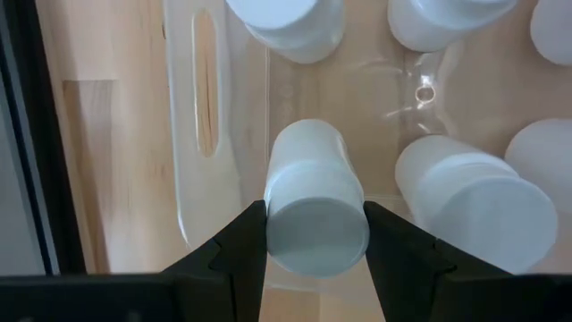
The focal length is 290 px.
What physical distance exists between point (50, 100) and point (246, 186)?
0.15m

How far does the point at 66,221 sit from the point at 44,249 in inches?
1.01

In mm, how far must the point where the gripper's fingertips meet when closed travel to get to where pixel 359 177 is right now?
72

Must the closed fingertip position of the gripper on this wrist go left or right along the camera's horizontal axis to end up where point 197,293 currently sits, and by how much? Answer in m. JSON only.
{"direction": "left", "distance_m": 0.024}

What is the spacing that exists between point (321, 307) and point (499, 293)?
0.17 m

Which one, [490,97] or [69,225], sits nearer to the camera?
[490,97]

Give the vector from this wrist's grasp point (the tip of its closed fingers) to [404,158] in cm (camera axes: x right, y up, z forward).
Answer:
(5.2, 2.2, 4.6)

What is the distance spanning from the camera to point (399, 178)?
152mm

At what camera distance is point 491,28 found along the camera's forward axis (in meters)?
0.15

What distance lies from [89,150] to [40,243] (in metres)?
0.08

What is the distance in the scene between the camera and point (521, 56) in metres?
0.14

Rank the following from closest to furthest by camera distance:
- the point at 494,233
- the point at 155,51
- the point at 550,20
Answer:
the point at 494,233
the point at 550,20
the point at 155,51

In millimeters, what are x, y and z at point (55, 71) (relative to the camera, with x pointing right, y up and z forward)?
(-163, 65, 200)

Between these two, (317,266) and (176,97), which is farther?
(176,97)

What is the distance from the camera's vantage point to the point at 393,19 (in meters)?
0.14

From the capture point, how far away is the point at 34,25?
0.633 feet

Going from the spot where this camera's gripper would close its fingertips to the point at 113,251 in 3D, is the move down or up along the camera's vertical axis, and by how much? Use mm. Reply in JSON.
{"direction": "down", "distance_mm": 49}

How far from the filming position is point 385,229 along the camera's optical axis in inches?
3.26

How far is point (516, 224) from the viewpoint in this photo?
0.09 metres

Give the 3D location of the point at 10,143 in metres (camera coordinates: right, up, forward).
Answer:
(-0.194, 0.014, 0.199)

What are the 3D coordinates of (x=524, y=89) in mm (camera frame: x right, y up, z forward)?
(121, 38, 147)

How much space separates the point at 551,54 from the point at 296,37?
13.2cm

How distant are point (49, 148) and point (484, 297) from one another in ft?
0.85

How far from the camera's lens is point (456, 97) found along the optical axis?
0.15 m

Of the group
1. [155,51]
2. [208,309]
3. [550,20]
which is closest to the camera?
[208,309]

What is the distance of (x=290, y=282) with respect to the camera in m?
0.20

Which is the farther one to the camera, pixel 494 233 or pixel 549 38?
pixel 549 38
